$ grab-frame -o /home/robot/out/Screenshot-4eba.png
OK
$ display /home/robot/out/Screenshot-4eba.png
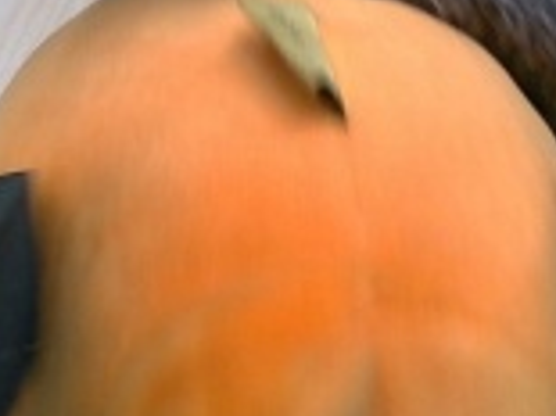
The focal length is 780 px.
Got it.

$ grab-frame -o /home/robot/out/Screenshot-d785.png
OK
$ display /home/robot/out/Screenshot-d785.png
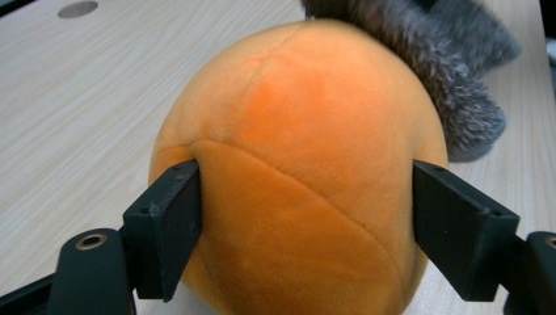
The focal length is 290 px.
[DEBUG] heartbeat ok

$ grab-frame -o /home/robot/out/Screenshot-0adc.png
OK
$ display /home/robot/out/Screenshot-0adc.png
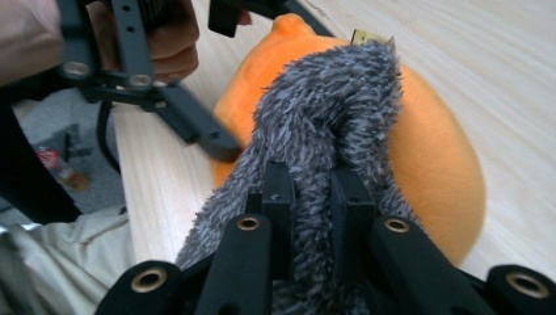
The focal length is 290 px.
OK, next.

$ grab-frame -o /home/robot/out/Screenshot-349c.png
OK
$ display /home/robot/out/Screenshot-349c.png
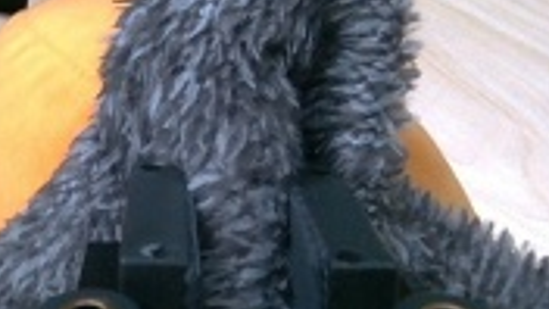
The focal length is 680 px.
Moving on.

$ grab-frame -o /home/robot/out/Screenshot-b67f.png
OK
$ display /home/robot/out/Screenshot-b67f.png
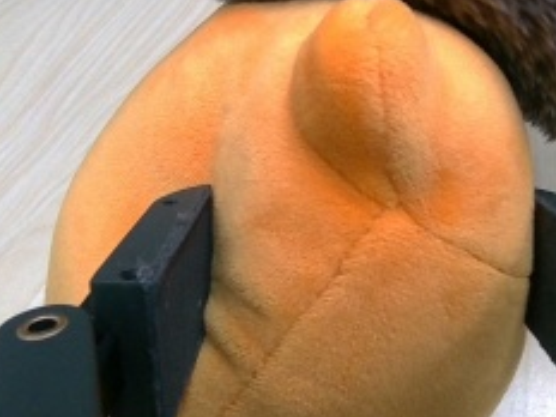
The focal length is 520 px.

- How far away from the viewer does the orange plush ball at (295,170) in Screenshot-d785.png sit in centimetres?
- about 7.4 centimetres
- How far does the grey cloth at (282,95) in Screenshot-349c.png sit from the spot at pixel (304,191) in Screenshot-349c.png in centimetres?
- about 1.4 centimetres
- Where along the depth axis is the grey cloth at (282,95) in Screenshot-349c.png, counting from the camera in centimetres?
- about 9.3 centimetres
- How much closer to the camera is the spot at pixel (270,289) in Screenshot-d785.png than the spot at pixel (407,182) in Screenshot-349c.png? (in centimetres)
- 2.5 centimetres
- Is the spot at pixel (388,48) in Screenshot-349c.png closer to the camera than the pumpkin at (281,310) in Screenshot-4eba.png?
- nope
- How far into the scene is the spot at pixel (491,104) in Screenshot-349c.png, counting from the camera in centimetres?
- about 26.1 centimetres
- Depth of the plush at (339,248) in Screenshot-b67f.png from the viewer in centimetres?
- about 8.1 centimetres
